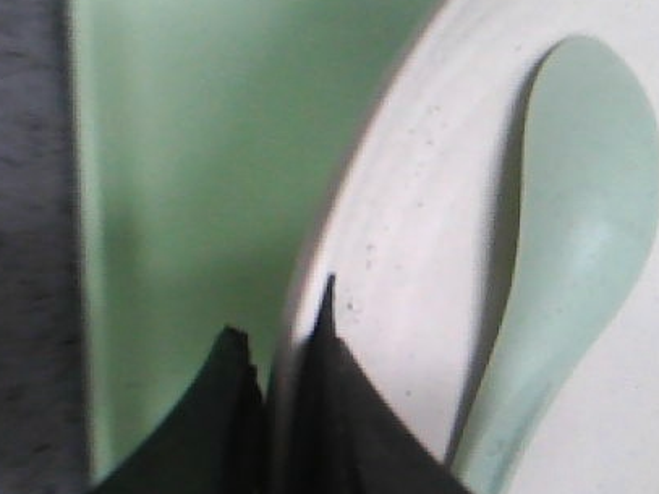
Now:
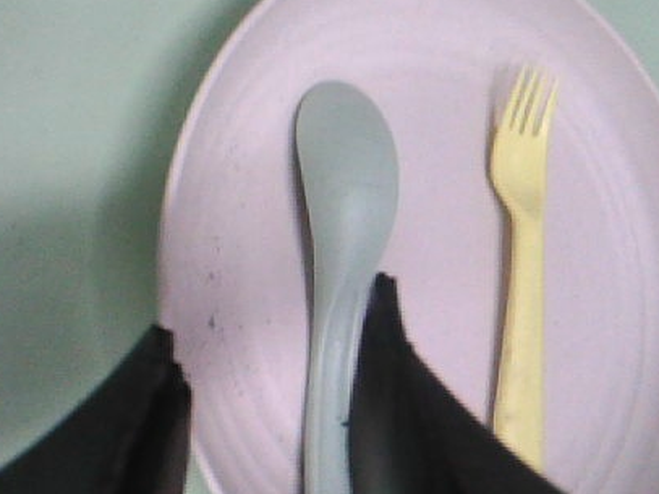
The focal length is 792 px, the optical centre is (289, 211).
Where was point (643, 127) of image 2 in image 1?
out of view
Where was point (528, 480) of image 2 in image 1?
on the gripper
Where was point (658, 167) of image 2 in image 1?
out of view
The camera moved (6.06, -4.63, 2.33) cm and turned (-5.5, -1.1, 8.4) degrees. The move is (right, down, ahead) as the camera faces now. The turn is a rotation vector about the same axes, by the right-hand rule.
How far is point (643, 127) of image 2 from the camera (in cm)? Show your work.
Match in image 1: out of view, so can't triangulate
Estimated depth: about 30.6 cm
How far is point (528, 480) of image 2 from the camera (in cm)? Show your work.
Match in image 1: it moves with the camera, so can't triangulate
Estimated depth: about 8.3 cm
